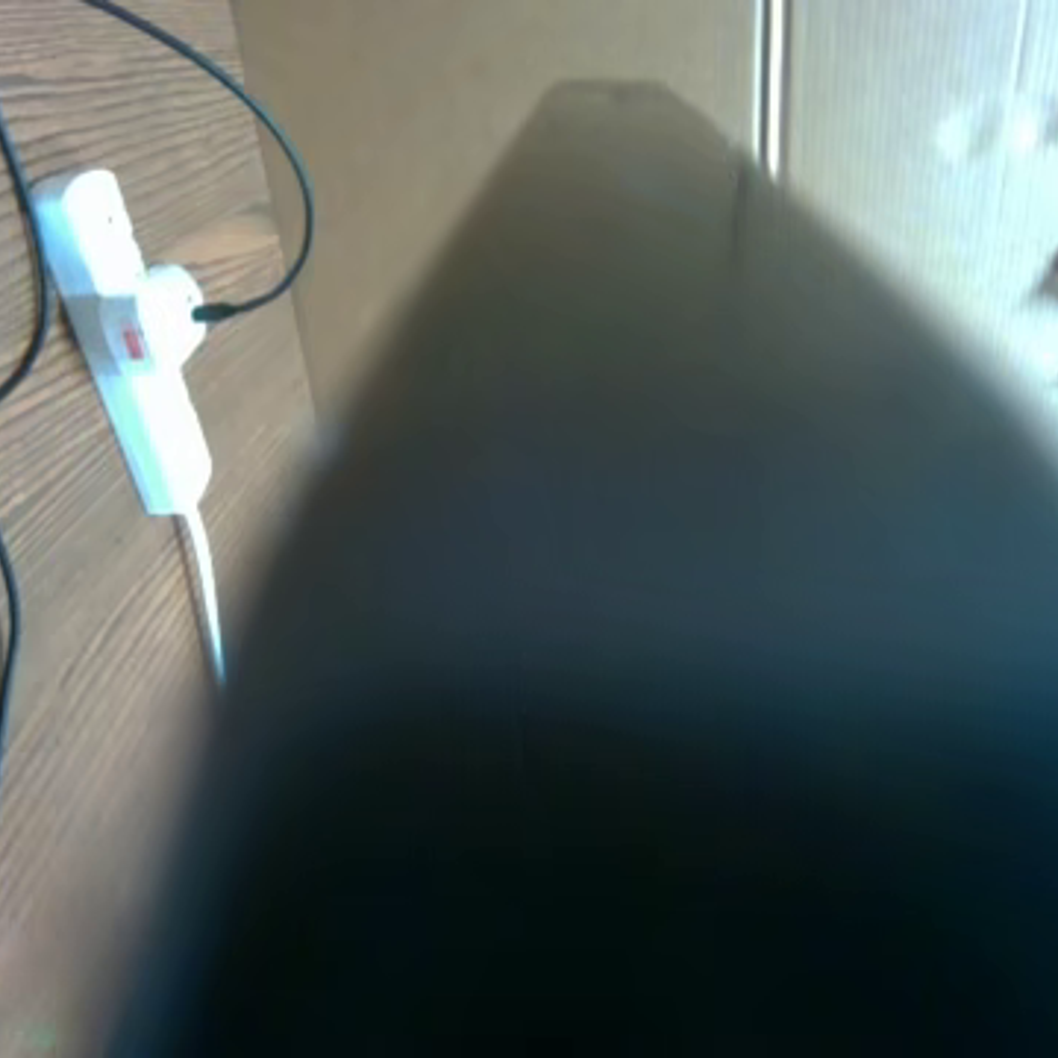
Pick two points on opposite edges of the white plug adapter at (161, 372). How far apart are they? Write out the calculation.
Physical size: about 19.8 cm
Endpoints: (81, 175), (207, 483)
Apparent size = sqrt((207 - 81)^2 + (483 - 175)^2) = 333 px
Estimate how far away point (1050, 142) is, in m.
0.78
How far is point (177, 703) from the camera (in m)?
0.63
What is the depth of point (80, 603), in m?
0.53
